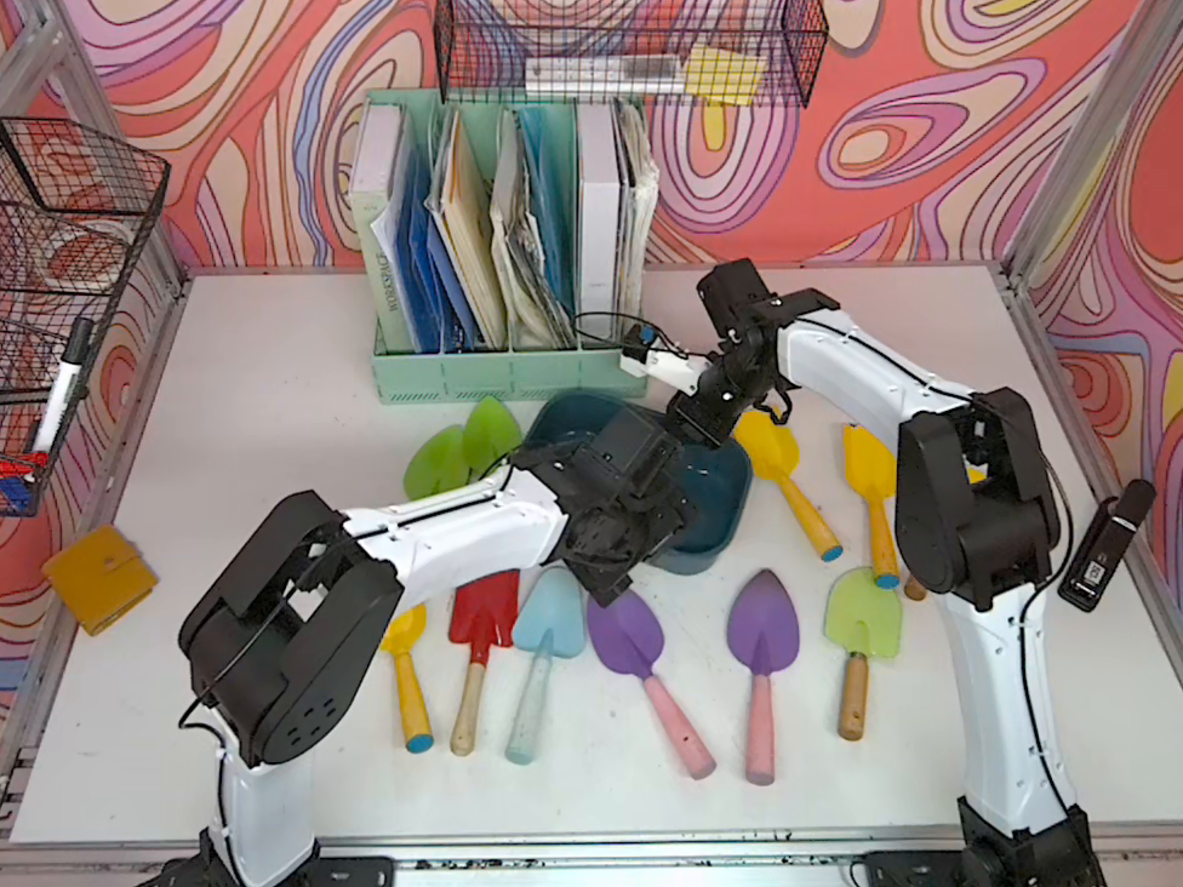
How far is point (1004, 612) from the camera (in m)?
0.62
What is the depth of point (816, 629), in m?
0.91
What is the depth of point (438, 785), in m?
0.82
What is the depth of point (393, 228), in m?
0.94
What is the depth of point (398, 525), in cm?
53.2
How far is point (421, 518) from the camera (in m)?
0.56
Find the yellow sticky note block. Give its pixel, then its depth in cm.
(103, 576), 94.0 cm
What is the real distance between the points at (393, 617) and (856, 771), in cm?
55.3
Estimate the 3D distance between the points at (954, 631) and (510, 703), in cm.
42.0
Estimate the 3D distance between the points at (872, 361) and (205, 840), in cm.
61.0
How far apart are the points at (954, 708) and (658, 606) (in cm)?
31.6
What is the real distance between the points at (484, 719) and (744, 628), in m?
0.28
